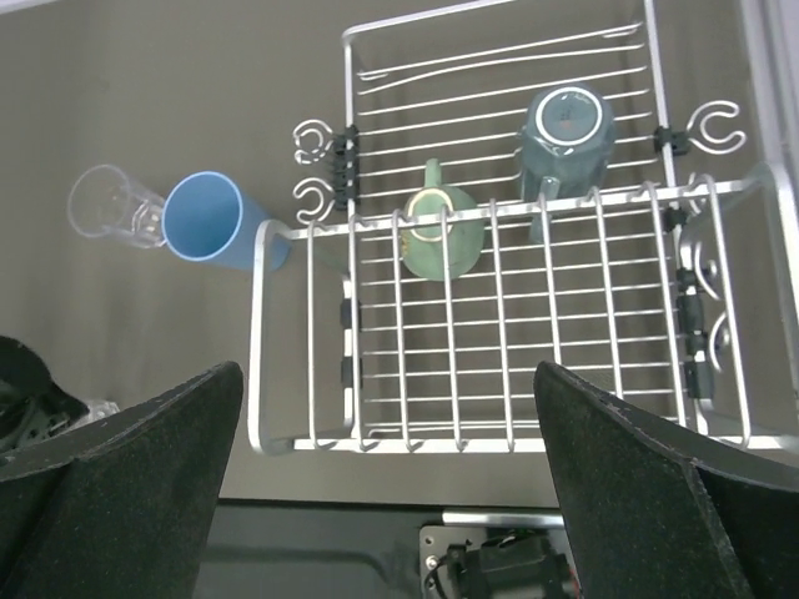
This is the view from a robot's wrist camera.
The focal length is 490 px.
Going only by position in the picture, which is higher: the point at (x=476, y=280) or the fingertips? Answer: The point at (x=476, y=280)
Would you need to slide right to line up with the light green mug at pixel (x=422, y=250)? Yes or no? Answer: Yes
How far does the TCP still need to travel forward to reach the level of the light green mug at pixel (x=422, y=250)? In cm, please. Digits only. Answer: 24.0
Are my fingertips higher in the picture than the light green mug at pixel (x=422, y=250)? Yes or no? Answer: No
